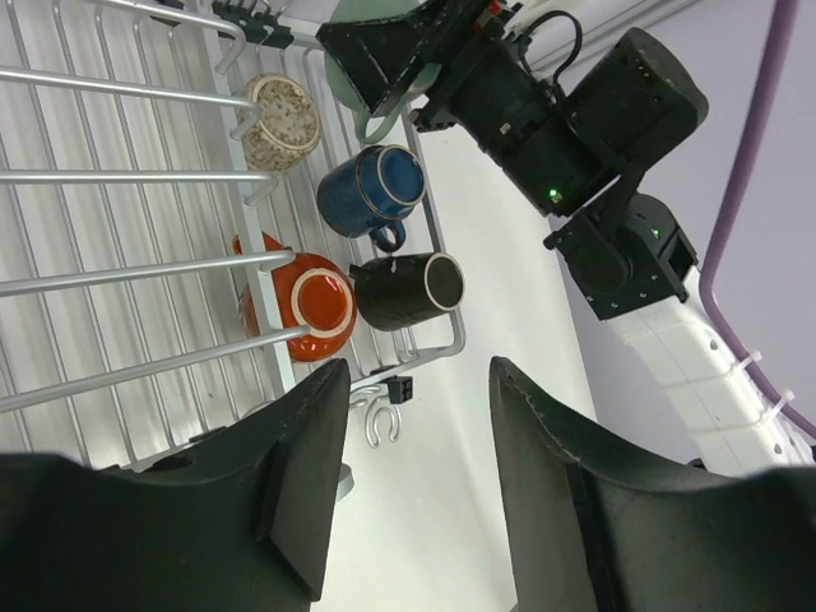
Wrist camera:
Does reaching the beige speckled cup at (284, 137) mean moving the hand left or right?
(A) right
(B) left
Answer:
B
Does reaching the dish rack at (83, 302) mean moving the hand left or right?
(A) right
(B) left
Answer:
B
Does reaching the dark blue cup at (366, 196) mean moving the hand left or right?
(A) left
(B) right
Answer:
A
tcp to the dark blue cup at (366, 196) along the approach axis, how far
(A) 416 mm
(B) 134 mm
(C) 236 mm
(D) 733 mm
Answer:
C
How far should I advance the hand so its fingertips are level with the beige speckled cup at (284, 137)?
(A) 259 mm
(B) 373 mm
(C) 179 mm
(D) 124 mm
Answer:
A
